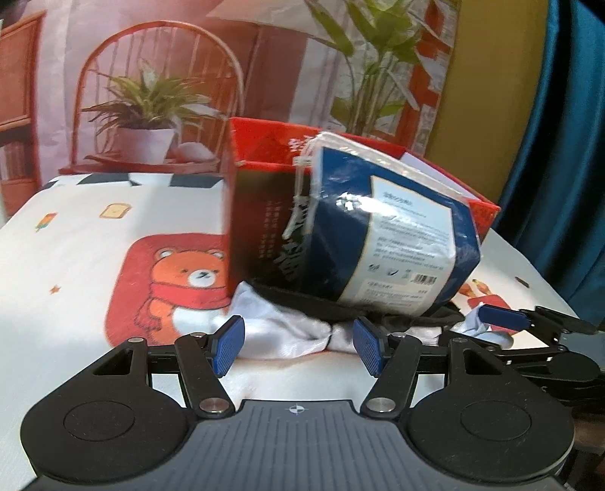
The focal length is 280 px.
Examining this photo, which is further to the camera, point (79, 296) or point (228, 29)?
point (228, 29)

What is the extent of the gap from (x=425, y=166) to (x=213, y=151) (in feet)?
1.45

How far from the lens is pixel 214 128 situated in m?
0.55

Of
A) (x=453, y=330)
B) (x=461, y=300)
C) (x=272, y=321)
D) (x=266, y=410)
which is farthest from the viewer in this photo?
(x=461, y=300)

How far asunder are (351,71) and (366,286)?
0.56 m

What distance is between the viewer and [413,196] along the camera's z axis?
0.20 meters

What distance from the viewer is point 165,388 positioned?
0.16 m

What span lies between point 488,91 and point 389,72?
29.7 centimetres

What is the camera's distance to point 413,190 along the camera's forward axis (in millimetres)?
196

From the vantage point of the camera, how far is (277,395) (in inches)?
7.10

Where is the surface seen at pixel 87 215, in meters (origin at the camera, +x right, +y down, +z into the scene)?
(-0.290, -0.055, 0.313)

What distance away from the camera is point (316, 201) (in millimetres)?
168

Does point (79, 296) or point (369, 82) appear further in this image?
point (369, 82)

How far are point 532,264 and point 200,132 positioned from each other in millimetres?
818

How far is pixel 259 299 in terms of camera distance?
0.20 m

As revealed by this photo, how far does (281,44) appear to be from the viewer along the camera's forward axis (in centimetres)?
47.1

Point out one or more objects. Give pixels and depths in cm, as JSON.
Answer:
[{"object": "white cloth", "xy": [280, 332], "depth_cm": 19.3}, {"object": "printed tablecloth", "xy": [76, 234], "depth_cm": 27.4}]

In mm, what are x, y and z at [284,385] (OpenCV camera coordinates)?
(-8, 94, 188)
